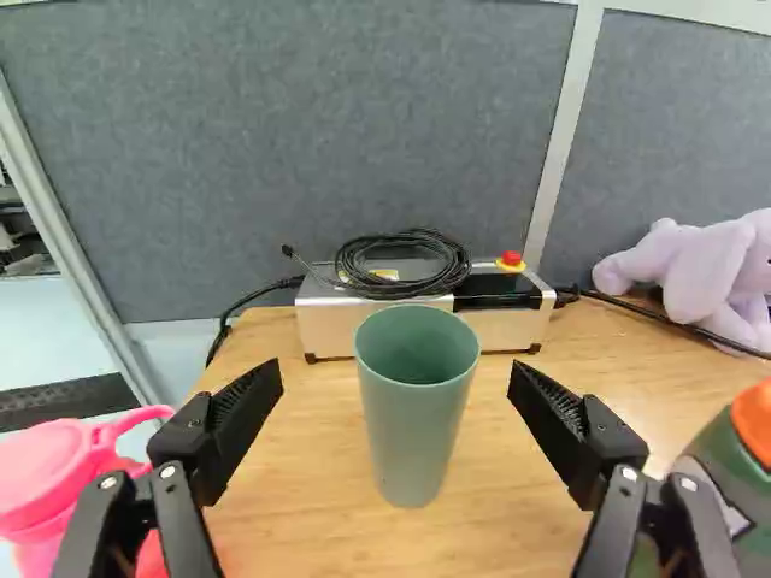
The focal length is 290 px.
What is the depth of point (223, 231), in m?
0.493
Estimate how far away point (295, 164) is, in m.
0.455
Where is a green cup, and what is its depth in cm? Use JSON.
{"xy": [416, 349], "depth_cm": 25.2}
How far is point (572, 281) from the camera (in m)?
0.627
